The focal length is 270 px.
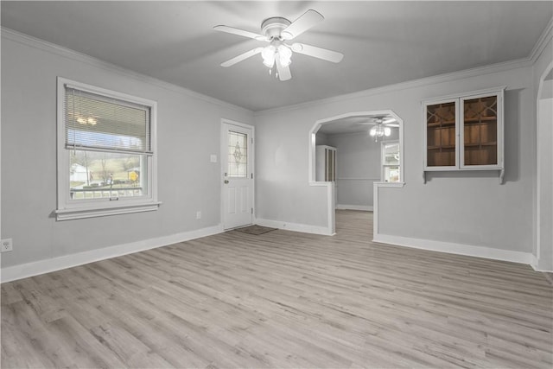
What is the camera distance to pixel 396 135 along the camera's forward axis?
8023mm

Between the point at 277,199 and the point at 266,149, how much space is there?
1.07 metres

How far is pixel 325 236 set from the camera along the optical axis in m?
4.86

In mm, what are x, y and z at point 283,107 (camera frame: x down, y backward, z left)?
(-1551, -5453, -148)

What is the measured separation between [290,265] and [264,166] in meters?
2.94

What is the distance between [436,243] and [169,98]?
4553 millimetres

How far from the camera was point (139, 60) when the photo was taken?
3.38m

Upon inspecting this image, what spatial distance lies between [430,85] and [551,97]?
1.33 metres

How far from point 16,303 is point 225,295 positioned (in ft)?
5.51

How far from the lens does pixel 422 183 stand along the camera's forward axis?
158 inches

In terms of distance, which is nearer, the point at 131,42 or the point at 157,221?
the point at 131,42

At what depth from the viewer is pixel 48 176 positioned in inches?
118

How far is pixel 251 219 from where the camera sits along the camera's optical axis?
19.2 feet

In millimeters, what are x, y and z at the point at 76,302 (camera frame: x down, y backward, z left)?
(983, -2262, 1673)

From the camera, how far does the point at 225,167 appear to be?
5.18 metres

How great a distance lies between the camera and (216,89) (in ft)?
14.5

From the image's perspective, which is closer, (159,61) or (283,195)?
(159,61)

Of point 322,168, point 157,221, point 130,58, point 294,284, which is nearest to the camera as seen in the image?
point 294,284

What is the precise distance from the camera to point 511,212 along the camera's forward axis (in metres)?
3.43

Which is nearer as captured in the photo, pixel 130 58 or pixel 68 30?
pixel 68 30

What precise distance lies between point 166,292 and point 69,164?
6.55ft

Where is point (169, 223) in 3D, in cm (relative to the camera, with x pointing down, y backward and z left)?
(61, -424, 167)

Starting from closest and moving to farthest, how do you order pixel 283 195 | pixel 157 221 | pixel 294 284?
pixel 294 284 < pixel 157 221 < pixel 283 195
